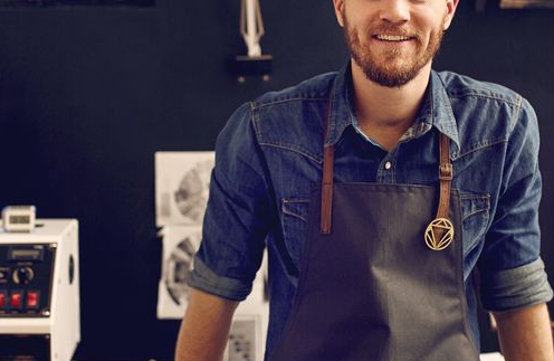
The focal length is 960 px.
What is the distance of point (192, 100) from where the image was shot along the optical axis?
294 cm

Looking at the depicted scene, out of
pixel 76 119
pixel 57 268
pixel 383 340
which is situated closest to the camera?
pixel 383 340

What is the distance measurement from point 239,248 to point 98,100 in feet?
3.88

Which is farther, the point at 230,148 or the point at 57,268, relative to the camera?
the point at 57,268

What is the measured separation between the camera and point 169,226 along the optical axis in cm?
297

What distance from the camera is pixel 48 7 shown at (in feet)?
9.54

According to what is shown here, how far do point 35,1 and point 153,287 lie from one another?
0.98m

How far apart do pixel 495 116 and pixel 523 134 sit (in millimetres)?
66

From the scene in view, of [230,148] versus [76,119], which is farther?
[76,119]

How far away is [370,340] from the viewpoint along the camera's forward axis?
1.80 meters

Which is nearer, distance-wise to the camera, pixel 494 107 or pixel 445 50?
pixel 494 107

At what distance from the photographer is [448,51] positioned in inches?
116

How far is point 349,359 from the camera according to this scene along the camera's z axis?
1.81m

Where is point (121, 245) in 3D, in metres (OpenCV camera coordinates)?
(-0.49, 0.20, 2.99)

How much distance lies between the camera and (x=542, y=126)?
3005mm

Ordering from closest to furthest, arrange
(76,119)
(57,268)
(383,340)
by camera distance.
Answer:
1. (383,340)
2. (57,268)
3. (76,119)

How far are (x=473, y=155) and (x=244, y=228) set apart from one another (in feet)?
1.55

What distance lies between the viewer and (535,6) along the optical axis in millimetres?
2813

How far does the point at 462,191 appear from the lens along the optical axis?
190 cm

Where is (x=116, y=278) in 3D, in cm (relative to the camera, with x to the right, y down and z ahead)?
(-50, 31, 300)

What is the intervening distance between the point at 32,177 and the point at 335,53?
1.01 meters

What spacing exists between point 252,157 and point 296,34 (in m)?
1.10

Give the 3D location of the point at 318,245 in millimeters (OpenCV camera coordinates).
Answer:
(79, 123, 1837)
